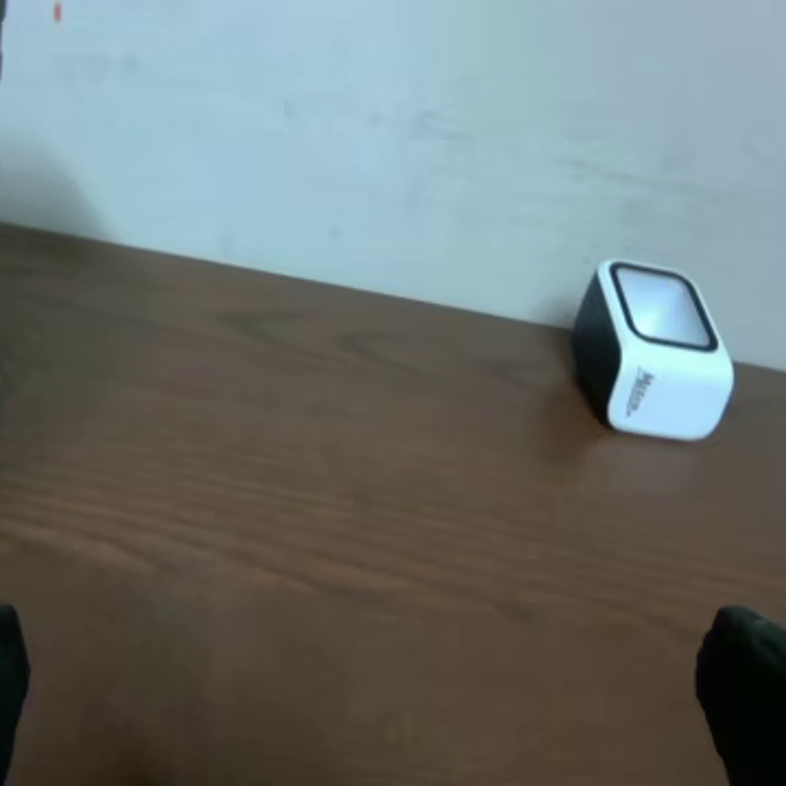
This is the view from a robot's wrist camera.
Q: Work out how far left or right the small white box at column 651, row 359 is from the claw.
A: Something like 0.199 meters to the right.
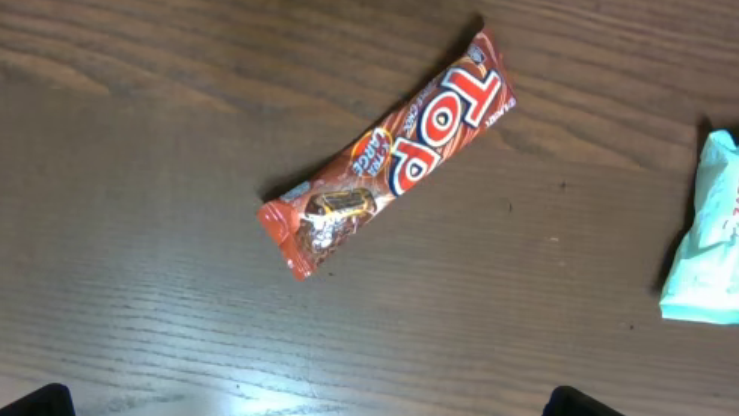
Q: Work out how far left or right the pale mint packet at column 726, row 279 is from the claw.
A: Something like 0.281 meters to the right.
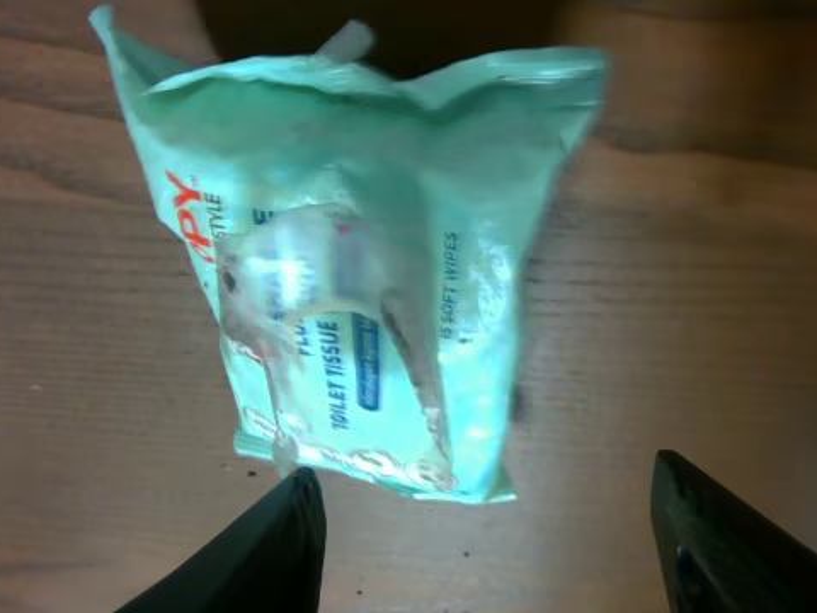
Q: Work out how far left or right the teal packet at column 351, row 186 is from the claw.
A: Something like 0.019 meters to the left.
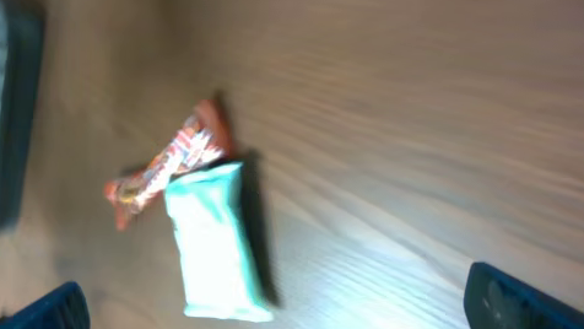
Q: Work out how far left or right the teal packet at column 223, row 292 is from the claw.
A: Something like 0.034 meters to the left.
